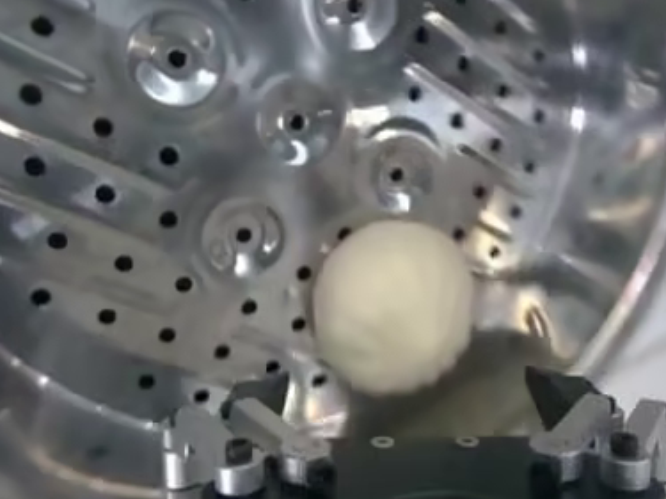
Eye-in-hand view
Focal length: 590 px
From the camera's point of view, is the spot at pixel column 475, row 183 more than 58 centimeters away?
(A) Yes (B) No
B
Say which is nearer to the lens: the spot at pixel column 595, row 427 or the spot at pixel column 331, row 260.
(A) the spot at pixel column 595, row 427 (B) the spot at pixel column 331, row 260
A
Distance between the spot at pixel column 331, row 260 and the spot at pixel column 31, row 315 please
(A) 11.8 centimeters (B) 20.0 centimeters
A
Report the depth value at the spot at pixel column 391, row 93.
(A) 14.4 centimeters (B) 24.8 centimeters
B
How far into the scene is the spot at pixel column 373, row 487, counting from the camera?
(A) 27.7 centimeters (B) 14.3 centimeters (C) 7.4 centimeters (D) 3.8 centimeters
B
